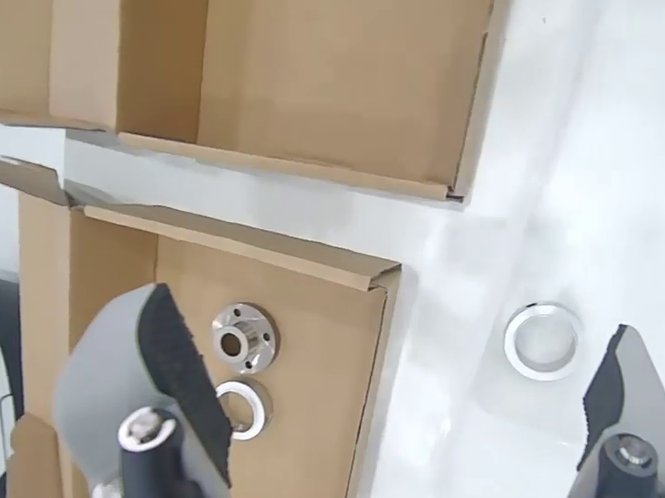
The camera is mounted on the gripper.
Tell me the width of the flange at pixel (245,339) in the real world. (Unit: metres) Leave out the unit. 0.055
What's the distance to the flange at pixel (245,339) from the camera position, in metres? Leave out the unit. 0.320
